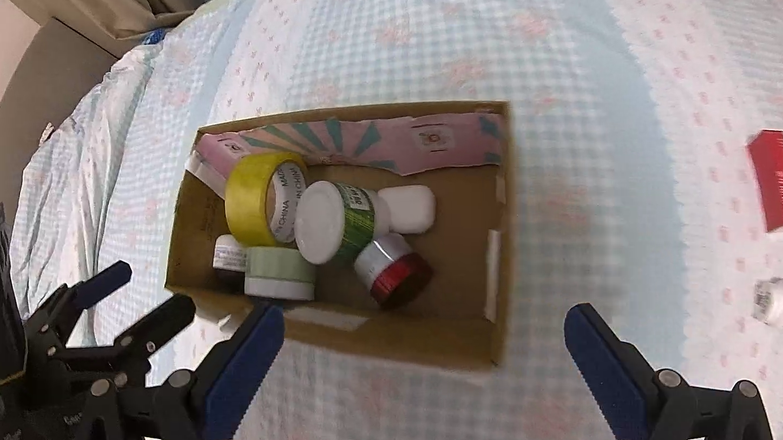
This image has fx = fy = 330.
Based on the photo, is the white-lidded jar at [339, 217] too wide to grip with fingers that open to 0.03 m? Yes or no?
Yes.
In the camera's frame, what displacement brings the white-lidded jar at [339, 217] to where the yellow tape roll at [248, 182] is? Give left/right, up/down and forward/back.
Left by 0.086 m, up by 0.028 m, forward by 0.010 m.
